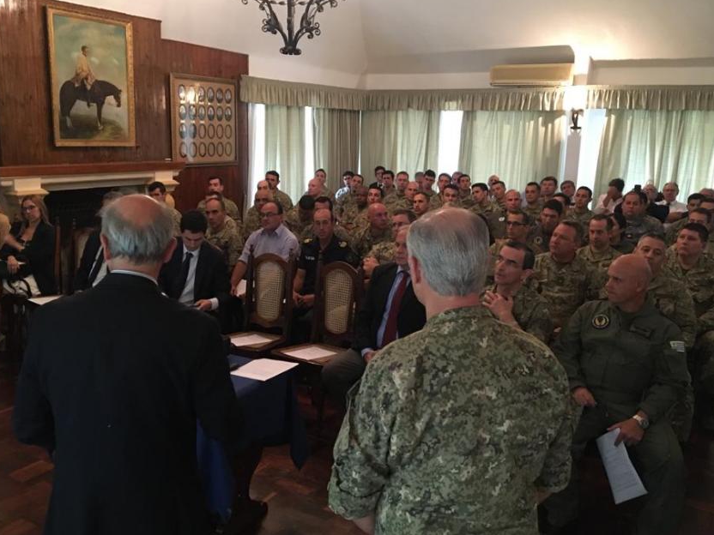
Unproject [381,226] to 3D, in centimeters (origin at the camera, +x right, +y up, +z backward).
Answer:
(22, 37, -548)

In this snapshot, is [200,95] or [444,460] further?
[200,95]

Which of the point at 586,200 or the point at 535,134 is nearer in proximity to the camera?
the point at 586,200

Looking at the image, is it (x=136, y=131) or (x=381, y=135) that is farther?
(x=381, y=135)

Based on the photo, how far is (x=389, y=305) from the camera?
3251mm

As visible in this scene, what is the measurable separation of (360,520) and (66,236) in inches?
242

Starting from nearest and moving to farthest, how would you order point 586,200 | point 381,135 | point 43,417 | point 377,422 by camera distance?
point 377,422
point 43,417
point 586,200
point 381,135

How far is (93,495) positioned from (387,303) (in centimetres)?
201

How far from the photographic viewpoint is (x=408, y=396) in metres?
1.12

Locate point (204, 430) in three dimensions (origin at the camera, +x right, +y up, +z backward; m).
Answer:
(-0.39, -0.42, -1.54)

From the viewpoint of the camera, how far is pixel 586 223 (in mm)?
6699

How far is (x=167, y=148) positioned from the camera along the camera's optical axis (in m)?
7.44

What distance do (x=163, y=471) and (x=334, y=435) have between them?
6.80ft

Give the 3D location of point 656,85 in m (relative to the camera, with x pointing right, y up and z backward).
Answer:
(4.09, 2.48, -8.16)

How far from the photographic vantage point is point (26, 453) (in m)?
3.21

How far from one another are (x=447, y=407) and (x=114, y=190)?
6461mm

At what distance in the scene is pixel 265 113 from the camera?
351 inches

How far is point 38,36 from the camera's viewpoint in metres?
5.84

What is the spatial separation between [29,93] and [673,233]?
6.64 m

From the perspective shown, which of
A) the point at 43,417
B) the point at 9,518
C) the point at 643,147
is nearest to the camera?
the point at 43,417

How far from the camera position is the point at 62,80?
6.10 m

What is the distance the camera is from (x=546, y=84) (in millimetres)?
8610

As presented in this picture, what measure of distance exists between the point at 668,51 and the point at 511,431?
8.25 meters
